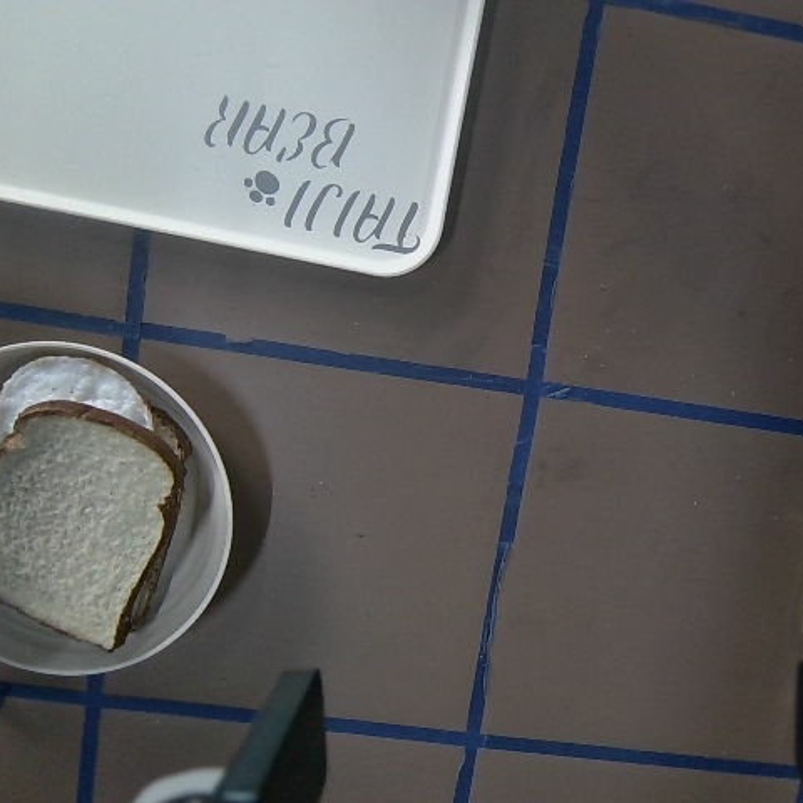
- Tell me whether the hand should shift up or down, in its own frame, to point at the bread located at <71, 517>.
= down
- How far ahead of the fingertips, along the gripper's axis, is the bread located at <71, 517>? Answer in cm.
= 27.8
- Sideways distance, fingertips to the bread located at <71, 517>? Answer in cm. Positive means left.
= 25.5
